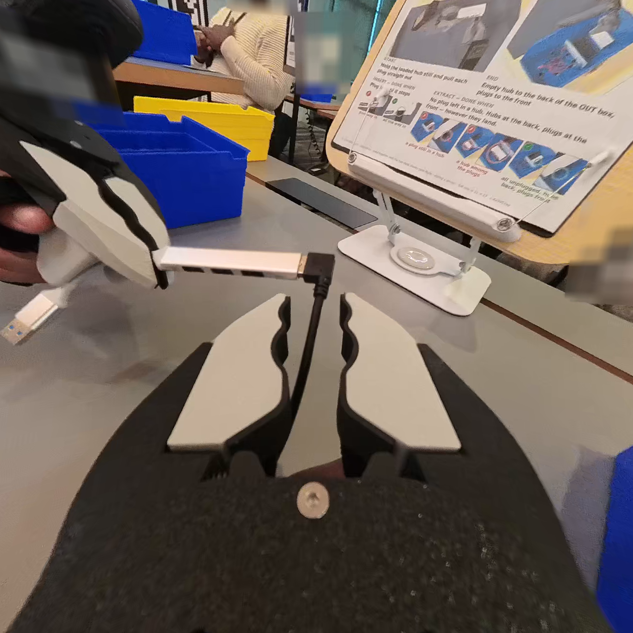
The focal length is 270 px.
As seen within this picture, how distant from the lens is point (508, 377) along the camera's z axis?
0.288 meters

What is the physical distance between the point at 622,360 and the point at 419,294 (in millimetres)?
270

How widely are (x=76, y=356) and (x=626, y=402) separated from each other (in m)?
0.548

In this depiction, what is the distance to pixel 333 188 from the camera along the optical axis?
0.656m

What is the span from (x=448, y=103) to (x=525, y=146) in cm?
9.6

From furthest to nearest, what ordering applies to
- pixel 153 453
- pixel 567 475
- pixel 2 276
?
pixel 567 475 > pixel 2 276 > pixel 153 453

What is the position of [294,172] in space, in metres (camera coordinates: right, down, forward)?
(-0.058, -0.376, 0.694)

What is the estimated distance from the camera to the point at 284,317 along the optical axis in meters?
0.111

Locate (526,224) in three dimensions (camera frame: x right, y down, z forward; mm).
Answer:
(199, -87, 252)

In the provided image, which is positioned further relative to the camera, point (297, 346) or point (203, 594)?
point (297, 346)

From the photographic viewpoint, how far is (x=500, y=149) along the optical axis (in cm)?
26.3

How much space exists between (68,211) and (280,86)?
1427 mm

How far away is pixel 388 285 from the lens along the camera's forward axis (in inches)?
15.01

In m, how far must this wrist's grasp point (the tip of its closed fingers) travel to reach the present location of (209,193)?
0.340

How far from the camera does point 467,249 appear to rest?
52.2cm

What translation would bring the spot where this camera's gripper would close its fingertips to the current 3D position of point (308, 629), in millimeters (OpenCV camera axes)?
(-1, 52, -107)

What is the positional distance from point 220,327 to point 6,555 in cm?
18.5

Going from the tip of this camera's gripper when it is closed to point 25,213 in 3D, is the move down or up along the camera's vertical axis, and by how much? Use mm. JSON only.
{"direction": "up", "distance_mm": 44}

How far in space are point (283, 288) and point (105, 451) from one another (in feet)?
0.926

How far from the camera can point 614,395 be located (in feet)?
0.970

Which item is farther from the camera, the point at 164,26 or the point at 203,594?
the point at 164,26

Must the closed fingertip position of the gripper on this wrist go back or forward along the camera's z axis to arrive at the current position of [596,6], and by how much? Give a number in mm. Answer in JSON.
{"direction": "forward", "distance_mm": 87}

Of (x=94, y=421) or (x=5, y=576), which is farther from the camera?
(x=94, y=421)

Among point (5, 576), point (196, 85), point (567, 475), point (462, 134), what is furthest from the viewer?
point (196, 85)

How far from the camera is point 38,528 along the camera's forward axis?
0.477 ft

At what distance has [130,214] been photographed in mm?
172

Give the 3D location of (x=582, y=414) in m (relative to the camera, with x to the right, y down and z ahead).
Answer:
(0.268, 0.099, 0.268)
